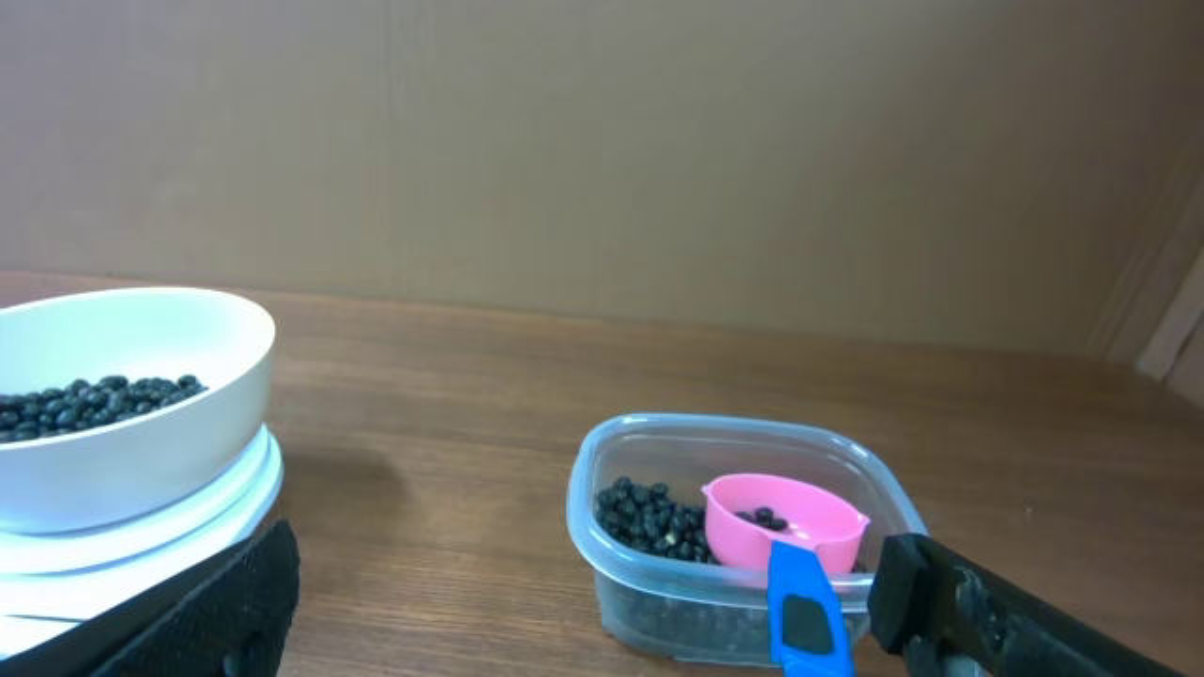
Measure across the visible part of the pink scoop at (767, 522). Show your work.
Actual size: about 7.2 cm
Edges: (706, 519), (864, 528)
Size in the image = sqrt((864 - 706)^2 + (528 - 519)^2) = 158 px
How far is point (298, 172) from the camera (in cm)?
58.8
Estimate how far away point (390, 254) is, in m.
0.621
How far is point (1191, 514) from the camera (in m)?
0.415
